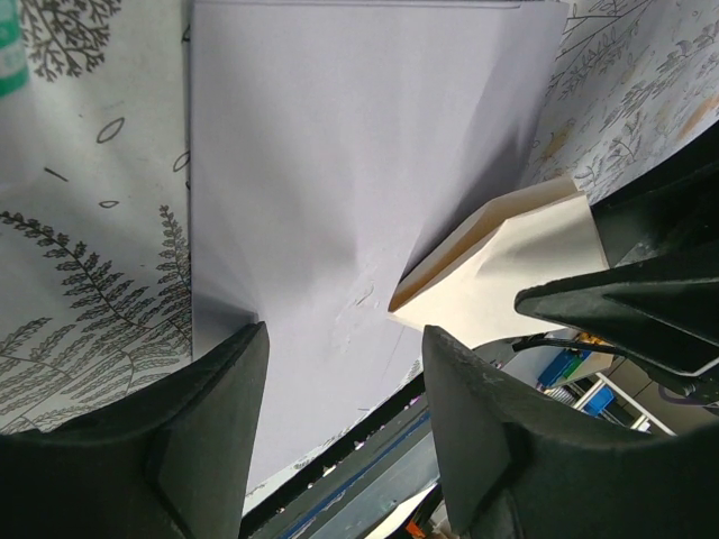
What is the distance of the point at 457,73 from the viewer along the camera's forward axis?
0.446ft

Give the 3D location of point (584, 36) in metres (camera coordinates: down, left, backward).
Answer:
(-0.083, -0.080, -0.173)

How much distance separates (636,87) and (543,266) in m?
0.116

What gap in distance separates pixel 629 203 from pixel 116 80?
0.191 meters

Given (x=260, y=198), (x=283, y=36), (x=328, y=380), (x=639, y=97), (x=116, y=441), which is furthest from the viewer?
(x=639, y=97)

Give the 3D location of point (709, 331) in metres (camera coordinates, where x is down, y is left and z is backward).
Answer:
(0.024, -0.134, -0.186)

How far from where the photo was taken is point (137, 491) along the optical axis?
2.38 inches

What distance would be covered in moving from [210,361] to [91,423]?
37 mm

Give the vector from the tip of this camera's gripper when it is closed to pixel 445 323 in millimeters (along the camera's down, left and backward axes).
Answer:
(5, -45, -74)

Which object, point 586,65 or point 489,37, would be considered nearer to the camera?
point 489,37

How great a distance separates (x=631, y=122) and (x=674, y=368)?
147 millimetres

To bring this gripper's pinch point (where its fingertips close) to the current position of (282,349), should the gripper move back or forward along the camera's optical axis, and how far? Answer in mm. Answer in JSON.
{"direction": "forward", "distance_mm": 20}

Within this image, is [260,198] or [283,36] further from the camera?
[260,198]

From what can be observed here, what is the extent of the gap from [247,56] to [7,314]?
0.219 feet

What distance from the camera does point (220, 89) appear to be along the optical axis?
90 millimetres

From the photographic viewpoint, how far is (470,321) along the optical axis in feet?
0.743

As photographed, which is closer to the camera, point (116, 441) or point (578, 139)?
point (116, 441)

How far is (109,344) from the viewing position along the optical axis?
112 millimetres

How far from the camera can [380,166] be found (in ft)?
0.457

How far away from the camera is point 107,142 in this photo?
0.082 m

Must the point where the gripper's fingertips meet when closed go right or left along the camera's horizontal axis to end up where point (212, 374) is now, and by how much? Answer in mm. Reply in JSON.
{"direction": "left", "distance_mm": 25}

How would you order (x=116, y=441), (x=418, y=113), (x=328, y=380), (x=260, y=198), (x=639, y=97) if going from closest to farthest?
(x=116, y=441) → (x=260, y=198) → (x=418, y=113) → (x=328, y=380) → (x=639, y=97)

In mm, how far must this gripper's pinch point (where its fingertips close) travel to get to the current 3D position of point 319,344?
40

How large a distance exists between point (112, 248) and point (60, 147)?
0.024 meters

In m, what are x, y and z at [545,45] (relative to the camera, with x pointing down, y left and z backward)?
(-0.073, -0.061, -0.160)

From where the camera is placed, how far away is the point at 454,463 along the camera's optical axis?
0.349 ft

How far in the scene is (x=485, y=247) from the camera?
18.6cm
